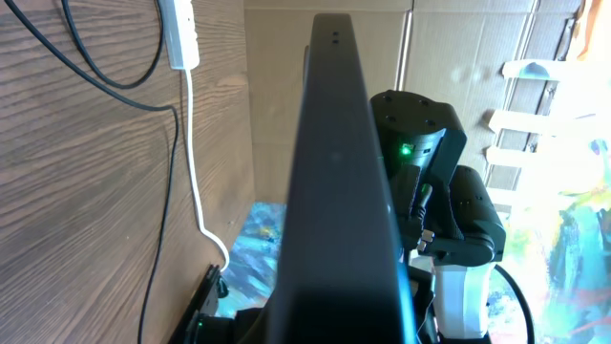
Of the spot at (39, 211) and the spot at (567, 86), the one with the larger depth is the spot at (567, 86).
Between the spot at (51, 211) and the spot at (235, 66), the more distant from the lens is the spot at (235, 66).
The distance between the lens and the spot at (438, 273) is 319 millimeters.
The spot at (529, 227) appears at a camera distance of 1044 millimeters.
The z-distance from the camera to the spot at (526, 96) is 873 millimeters.
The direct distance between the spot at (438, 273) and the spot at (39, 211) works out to 380 millimeters.
